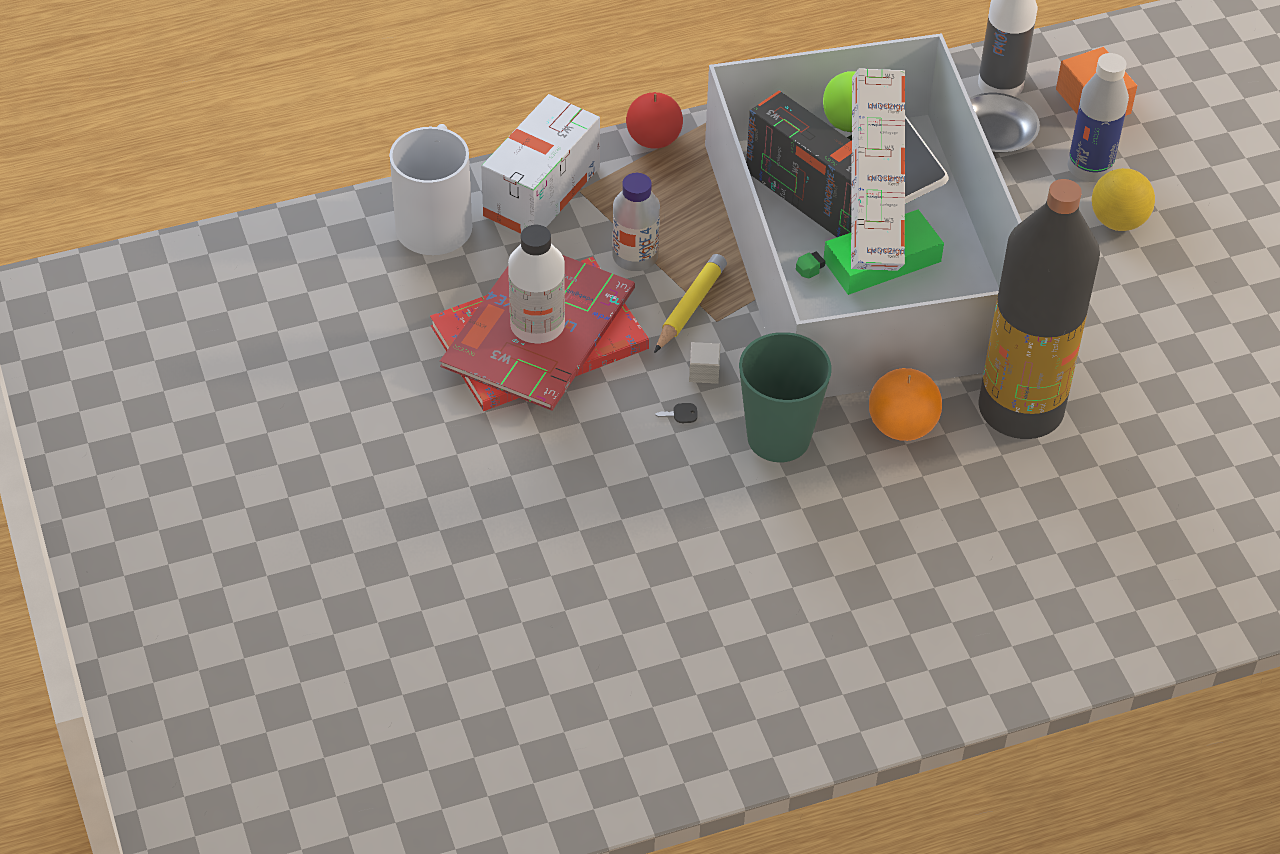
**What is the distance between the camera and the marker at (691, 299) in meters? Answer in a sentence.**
The camera is separated from the marker at (691, 299) by 2.71 m.

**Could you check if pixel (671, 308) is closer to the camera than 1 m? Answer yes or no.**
no

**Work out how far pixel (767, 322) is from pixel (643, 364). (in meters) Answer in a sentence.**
The real-world distance between pixel (767, 322) and pixel (643, 364) is approximately 0.14 m.

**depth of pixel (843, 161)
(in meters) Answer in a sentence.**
The camera sees pixel (843, 161) at a depth of 2.73 m.

